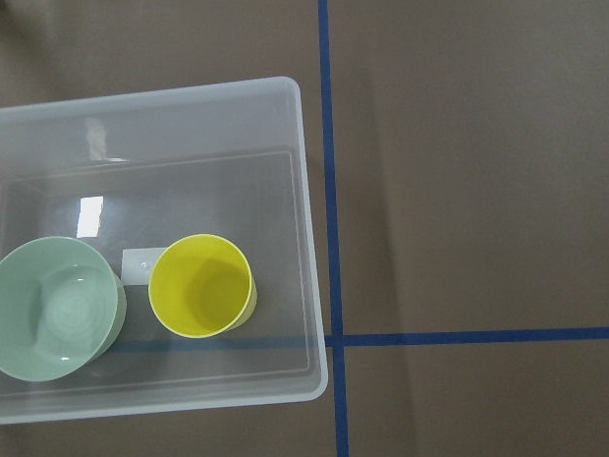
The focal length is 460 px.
Q1. I'd like the distance from the camera to the point at column 171, row 215. Measure in cm.
A1. 43.8 cm

Q2. I'd like the distance from the camera to the point at column 541, row 320. Measure in cm.
A2. 39.3 cm

Q3. I'd like the distance from the camera to the point at column 262, row 233. Measure in cm.
A3. 42.8 cm

Q4. I'd like the distance from the camera to the point at column 54, row 69. Measure in cm.
A4. 49.2 cm

Q5. I'd like the distance from the camera to the point at column 548, row 307. Measure in cm.
A5. 39.5 cm

Q6. I'd like the distance from the camera to the point at column 463, row 327. Measure in cm.
A6. 39.5 cm

